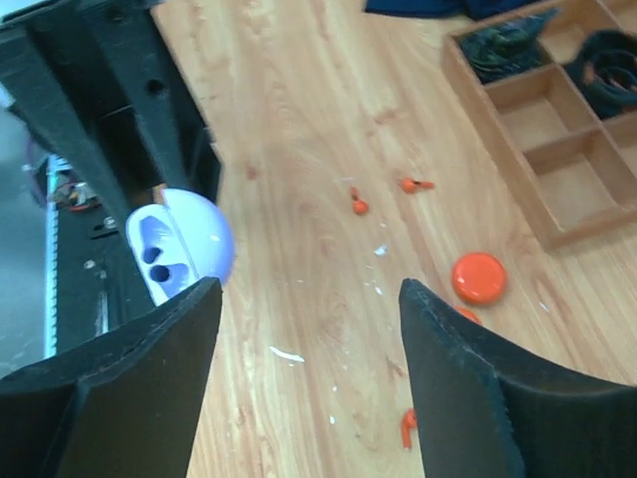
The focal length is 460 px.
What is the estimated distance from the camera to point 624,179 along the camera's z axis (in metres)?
0.417

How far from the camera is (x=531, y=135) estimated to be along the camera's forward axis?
0.484 m

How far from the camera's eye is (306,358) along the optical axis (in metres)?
0.428

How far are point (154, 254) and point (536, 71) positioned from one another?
0.440m

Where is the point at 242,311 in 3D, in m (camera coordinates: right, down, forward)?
(-0.075, 0.072, 0.456)

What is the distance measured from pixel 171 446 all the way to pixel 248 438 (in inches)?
12.93

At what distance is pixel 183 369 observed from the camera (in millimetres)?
115

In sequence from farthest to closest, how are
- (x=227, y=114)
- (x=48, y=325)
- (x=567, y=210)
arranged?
(x=227, y=114) > (x=48, y=325) > (x=567, y=210)

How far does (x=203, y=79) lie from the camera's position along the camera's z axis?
0.594 meters

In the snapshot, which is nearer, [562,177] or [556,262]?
[556,262]

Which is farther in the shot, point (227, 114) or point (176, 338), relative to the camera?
point (227, 114)

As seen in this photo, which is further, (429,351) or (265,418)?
(265,418)

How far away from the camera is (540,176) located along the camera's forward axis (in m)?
0.463

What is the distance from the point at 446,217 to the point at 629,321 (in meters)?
0.187

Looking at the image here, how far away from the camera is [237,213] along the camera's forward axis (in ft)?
1.651

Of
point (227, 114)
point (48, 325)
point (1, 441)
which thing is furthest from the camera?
point (227, 114)

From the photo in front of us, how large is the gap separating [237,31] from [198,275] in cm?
54.3

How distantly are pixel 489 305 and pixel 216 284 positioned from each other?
0.339 meters

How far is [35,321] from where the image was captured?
48.2 cm

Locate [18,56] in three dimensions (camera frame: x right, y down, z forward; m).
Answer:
(-0.122, -0.074, 0.186)

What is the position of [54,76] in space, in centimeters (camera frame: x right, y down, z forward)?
(-11.2, -6.9, 19.3)

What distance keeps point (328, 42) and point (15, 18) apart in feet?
1.471

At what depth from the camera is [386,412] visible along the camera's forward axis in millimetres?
399
